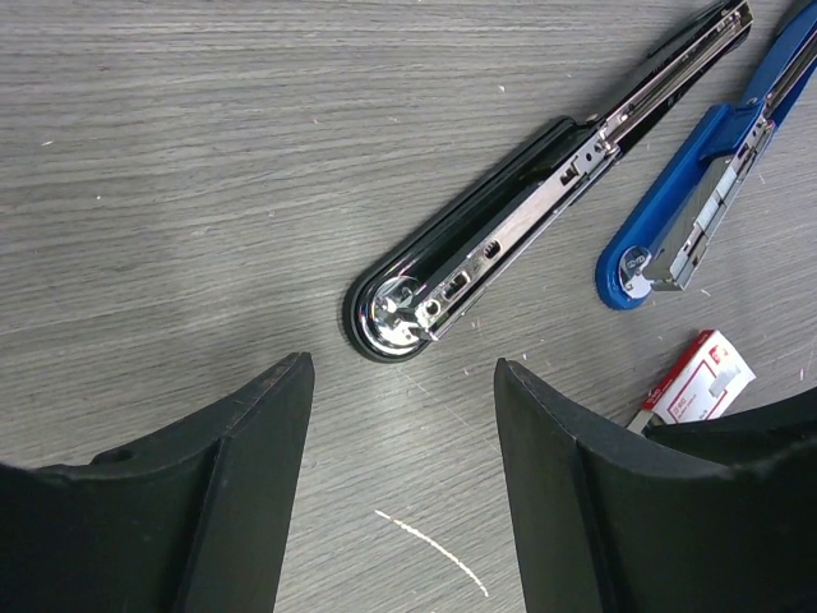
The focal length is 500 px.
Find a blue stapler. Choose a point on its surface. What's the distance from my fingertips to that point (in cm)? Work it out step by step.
Where the fingertips would meet: at (401, 365), depth ~ 14.9 cm
Blue stapler: at (656, 252), depth ~ 25.9 cm
Ahead = object depth - fingertip depth = 25.9 - 14.9 = 11.0 cm
Right of the fingertips ~ 13.1 cm
Down from the fingertips ~ -4.6 cm
Distance = sqrt(ahead**2 + right**2 + down**2) = sqrt(11.0**2 + 13.1**2 + (-4.6)**2) = 17.7 cm
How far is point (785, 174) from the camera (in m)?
0.345
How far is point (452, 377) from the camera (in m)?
0.232
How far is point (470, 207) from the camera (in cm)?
22.4
